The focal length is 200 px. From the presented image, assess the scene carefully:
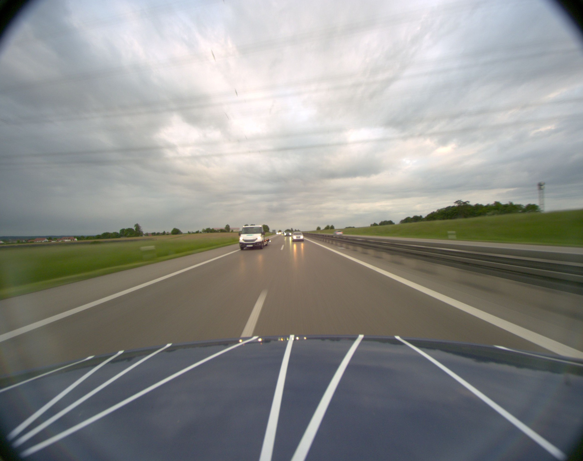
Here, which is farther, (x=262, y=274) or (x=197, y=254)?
(x=197, y=254)

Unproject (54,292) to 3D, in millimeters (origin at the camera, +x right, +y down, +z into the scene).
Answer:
(-7561, 1902, 6495)

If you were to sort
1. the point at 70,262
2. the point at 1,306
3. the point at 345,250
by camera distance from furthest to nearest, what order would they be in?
the point at 345,250 > the point at 70,262 > the point at 1,306

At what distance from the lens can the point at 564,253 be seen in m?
12.2

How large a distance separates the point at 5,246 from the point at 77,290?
481 inches

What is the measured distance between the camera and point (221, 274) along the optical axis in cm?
835

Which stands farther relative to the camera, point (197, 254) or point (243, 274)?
point (197, 254)

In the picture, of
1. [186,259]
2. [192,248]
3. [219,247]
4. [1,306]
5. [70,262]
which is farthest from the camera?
[219,247]

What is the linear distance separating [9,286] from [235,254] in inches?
400

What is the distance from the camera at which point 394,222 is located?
6619 cm

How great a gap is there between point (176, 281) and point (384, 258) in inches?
424

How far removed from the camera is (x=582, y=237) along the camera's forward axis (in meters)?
16.4

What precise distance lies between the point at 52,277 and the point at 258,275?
8879 millimetres

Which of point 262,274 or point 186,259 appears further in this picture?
point 186,259

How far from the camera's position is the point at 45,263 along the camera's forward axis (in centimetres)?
931

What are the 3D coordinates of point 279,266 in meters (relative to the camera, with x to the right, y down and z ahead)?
(-0.61, 1.58, 9.66)

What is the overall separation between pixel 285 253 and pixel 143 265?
8.55 m

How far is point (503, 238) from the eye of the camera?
2132 cm

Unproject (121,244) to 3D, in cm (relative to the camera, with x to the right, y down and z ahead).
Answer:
(-1516, 106, 1814)

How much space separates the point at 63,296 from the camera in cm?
607

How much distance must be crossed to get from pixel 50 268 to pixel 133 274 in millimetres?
3621

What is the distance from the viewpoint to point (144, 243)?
66.7 ft

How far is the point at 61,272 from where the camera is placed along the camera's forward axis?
9.06m
